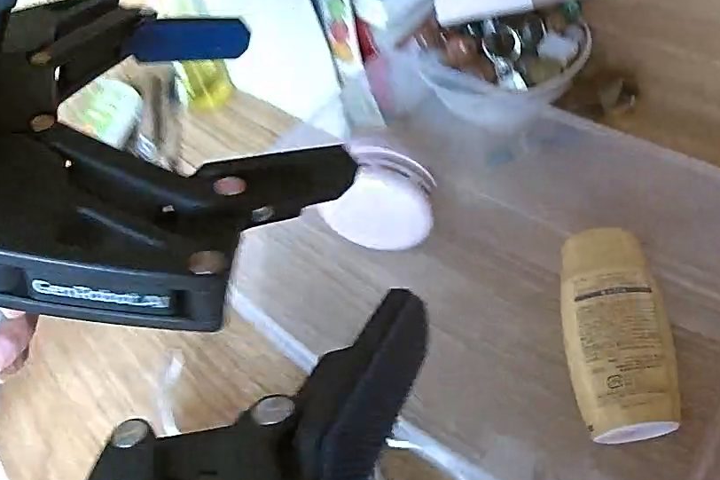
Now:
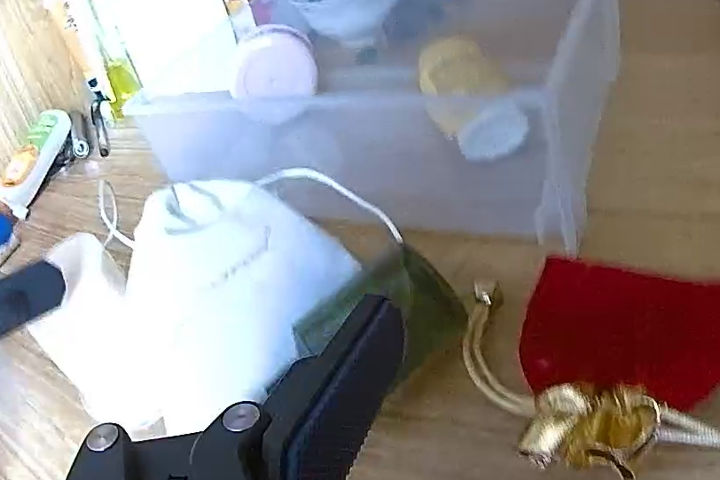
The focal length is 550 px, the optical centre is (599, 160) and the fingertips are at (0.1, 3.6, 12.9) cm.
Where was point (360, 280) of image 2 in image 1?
out of view
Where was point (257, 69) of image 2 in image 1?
[360, 214]
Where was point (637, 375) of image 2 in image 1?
out of view
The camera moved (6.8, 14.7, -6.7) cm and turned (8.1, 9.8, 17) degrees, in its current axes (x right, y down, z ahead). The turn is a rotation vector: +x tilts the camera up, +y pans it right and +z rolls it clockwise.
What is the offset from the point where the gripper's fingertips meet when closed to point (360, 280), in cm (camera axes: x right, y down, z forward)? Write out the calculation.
Same point in image 1: out of view, so can't triangulate
Estimated depth ≈ 17.1 cm
Right of the camera ≈ -8.1 cm
Down from the camera ≈ 4.1 cm
Offset = (right, down, depth) − fingertips = (-8.1, 4.1, 17.1) − (0.1, 3.6, 12.9) = (-8.2, 0.5, 4.2) cm
Between the fingers? no
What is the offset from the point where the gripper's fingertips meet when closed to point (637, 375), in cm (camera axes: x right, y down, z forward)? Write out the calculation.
Same point in image 1: out of view, so can't triangulate
Estimated depth ≈ 15.4 cm
Right of the camera ≈ 1.1 cm
Down from the camera ≈ 6.4 cm
Offset = (right, down, depth) − fingertips = (1.1, 6.4, 15.4) − (0.1, 3.6, 12.9) = (1.0, 2.8, 2.5) cm
Between the fingers? no
